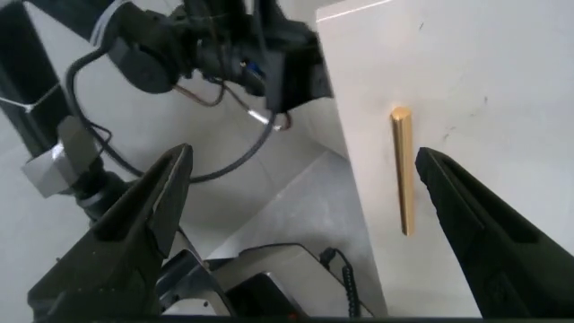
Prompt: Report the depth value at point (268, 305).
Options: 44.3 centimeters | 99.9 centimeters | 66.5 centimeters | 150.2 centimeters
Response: 66.5 centimeters

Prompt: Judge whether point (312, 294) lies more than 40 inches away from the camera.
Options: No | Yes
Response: No

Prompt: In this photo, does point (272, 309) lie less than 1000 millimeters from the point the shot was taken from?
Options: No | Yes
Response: Yes

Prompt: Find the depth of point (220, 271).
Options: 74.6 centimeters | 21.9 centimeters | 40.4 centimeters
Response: 74.6 centimeters

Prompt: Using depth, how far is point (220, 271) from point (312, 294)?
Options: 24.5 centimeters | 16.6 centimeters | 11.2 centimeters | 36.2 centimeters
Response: 24.5 centimeters

